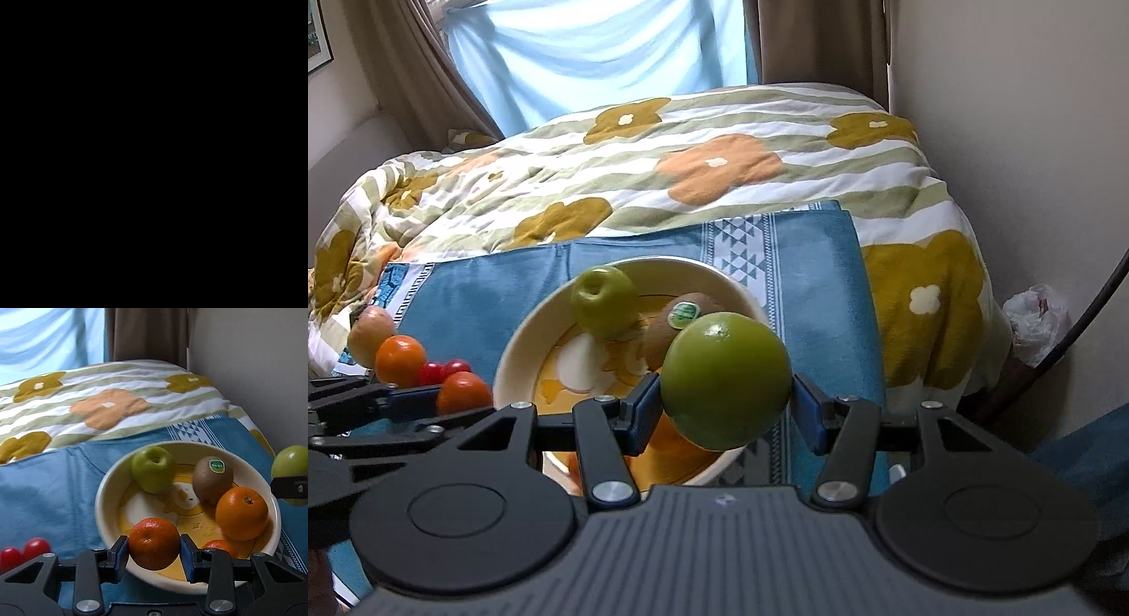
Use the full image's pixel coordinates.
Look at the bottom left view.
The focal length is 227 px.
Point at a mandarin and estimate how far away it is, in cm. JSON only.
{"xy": [154, 543], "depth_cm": 13.3}
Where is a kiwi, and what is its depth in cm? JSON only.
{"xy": [213, 479], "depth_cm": 25.1}
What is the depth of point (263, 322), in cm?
66.9
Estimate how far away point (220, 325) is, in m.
0.909
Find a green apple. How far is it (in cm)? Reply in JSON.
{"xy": [154, 468], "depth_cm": 24.6}
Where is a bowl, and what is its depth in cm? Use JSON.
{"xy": [110, 488], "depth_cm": 25.3}
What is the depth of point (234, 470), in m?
0.289
